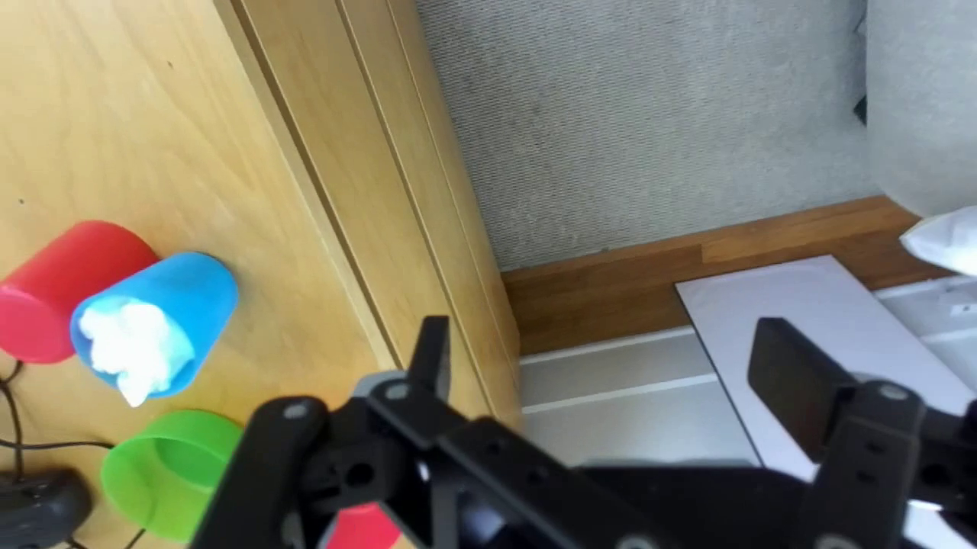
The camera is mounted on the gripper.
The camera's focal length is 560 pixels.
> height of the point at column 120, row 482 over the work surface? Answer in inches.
1.2 inches
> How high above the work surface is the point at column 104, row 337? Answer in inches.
3.4 inches
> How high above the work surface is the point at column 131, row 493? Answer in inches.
1.1 inches
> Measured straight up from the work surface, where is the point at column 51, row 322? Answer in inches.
3.3 inches
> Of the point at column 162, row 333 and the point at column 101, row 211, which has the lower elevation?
the point at column 101, row 211
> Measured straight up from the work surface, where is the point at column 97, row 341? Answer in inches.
3.4 inches
